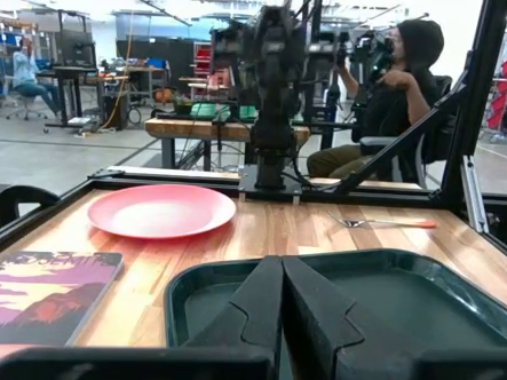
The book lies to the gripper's left.
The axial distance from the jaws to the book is 0.23 m.
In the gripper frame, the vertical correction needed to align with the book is 0.17 m down.
